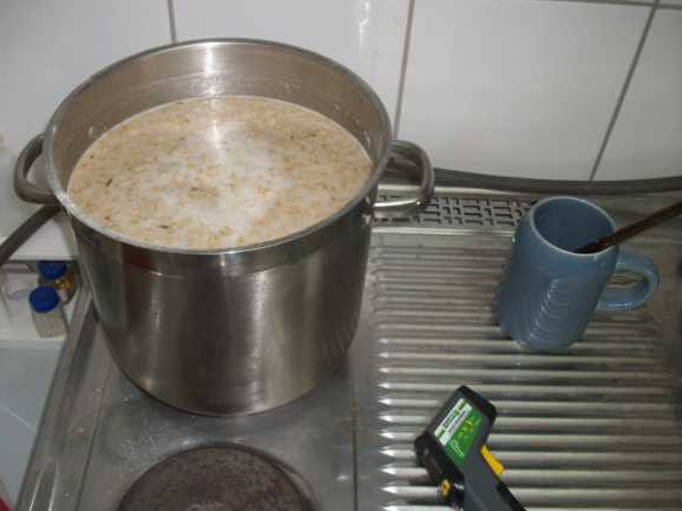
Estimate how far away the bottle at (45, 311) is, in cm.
63.5
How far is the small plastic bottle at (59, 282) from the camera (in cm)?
66.2
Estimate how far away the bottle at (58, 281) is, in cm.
66.2
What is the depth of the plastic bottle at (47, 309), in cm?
63.5
